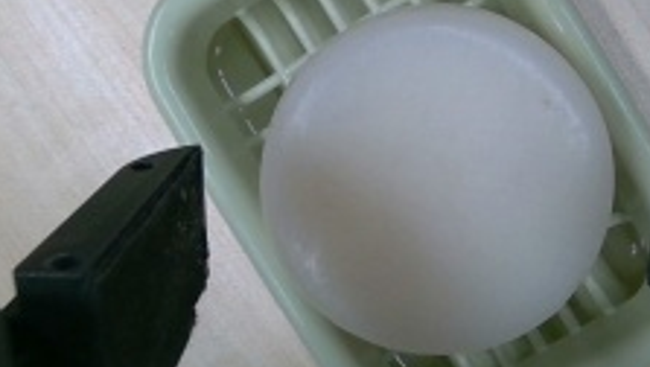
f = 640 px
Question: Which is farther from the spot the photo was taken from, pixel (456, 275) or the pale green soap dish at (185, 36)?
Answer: It's the pale green soap dish at (185, 36).

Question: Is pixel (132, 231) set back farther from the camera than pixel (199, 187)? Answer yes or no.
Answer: no

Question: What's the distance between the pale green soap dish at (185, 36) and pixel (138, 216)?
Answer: It's about 3 in.

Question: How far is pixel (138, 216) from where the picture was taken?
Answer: 3 in.

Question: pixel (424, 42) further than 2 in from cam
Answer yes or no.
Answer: yes

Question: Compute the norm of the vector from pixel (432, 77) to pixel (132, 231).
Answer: Somewhere around 2 in.

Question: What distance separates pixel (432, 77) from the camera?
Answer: I'd estimate 4 in.

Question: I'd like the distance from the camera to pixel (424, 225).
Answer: Estimated at 4 in.

